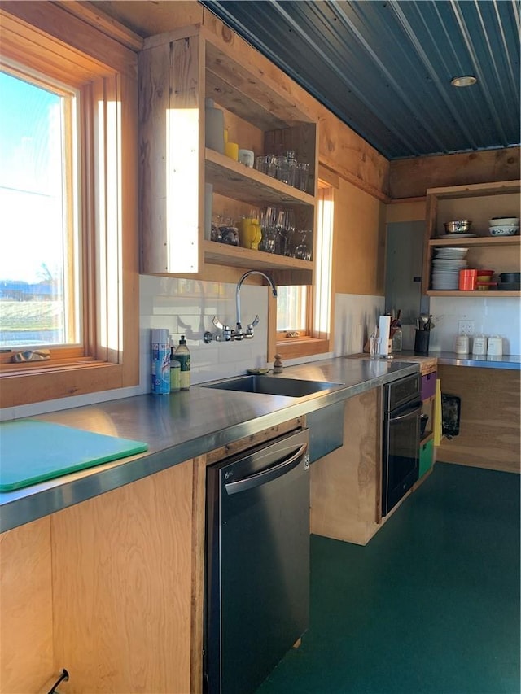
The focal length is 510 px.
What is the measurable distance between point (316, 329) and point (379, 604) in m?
1.82

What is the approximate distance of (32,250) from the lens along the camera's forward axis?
172 centimetres

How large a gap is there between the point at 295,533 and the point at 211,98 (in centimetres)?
179

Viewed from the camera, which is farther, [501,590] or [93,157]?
[501,590]

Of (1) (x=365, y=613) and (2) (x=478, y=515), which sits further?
(2) (x=478, y=515)

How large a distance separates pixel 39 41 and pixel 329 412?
5.99 feet

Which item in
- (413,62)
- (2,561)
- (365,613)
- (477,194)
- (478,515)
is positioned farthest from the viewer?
(477,194)

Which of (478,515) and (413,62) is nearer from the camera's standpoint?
(413,62)

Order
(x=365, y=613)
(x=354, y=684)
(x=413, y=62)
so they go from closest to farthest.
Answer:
(x=354, y=684)
(x=365, y=613)
(x=413, y=62)

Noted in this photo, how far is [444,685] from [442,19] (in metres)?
2.68

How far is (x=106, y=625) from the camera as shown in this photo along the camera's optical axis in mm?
1487

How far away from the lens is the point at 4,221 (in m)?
1.62

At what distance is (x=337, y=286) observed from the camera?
3691 mm

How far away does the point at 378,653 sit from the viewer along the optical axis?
6.39 ft

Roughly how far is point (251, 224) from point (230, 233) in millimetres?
167

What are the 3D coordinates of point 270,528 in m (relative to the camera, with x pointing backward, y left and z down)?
(-1.68, -0.03, 0.60)

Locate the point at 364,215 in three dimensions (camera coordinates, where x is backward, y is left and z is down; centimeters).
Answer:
(-405, -82, -105)

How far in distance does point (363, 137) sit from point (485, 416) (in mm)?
2408

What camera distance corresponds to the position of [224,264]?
2.44 meters

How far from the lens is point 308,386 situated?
8.20 feet

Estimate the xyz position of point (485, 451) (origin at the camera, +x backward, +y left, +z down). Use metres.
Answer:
(-4.16, -1.84, 0.85)

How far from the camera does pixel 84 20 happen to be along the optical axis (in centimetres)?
164

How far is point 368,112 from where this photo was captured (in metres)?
3.35
